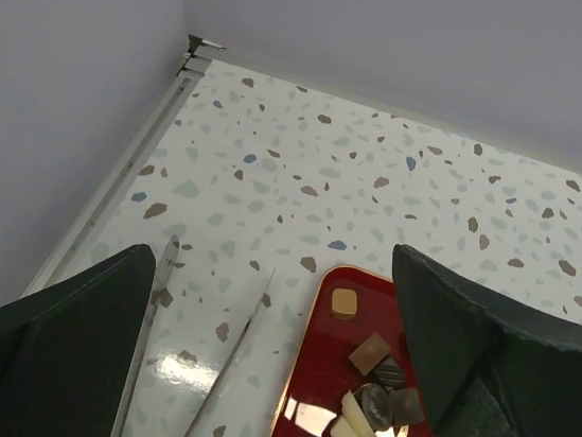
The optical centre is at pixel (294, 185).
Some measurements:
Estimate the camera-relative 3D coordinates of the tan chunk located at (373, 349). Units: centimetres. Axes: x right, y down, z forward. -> (7.1, 14.6, 36.9)
